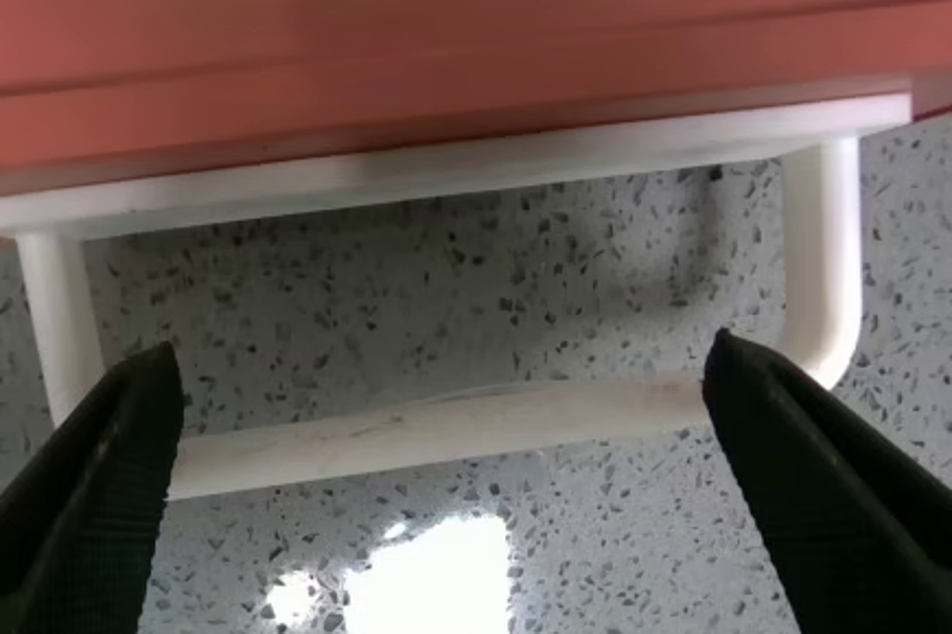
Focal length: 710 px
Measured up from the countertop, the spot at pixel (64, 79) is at 7.7 cm.
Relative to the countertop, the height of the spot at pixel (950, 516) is 9.9 cm.
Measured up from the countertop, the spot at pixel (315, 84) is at 7.8 cm.
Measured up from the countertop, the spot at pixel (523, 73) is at 7.8 cm.
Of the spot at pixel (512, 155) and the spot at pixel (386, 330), the spot at pixel (386, 330) is lower.
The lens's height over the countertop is 16.8 cm.
